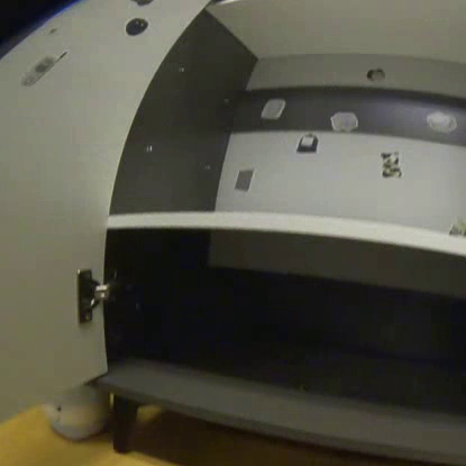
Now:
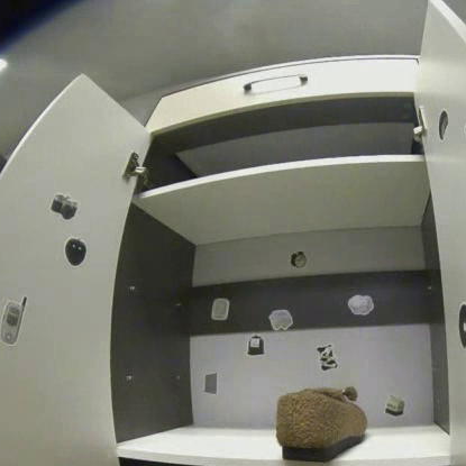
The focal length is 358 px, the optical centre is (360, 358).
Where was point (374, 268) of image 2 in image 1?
[463, 96]
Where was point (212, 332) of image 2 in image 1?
[259, 130]
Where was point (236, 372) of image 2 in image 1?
[277, 170]
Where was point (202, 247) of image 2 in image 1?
[265, 60]
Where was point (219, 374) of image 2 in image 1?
[256, 171]
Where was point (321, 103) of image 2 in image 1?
out of view
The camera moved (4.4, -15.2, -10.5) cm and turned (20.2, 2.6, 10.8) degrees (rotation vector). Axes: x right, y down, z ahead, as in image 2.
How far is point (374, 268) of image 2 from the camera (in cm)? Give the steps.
In image 1: (463, 96)
Lens distortion: too large to triangulate
Estimated depth ≈ 72.8 cm
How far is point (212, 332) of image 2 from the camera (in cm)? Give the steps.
In image 1: (259, 130)
Lens distortion: too large to triangulate
Estimated depth ≈ 73.0 cm
